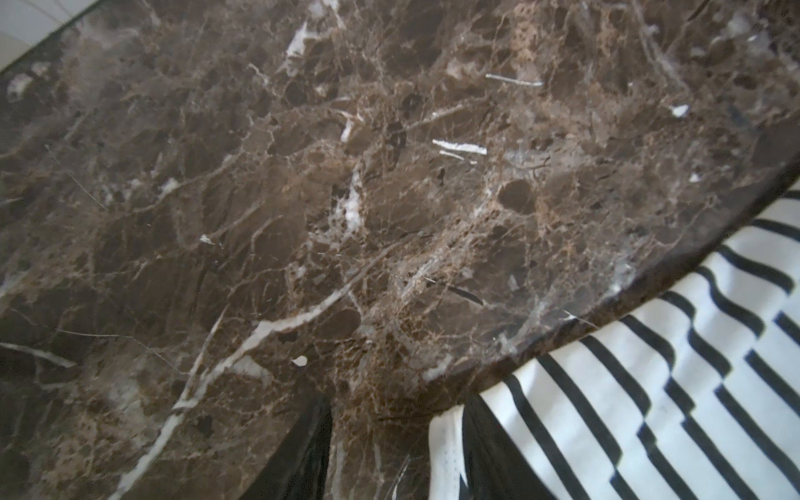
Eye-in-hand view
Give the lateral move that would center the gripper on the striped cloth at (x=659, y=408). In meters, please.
About 0.106 meters to the right, I think.
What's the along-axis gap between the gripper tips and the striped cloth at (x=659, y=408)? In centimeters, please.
Still 1.1 centimeters.
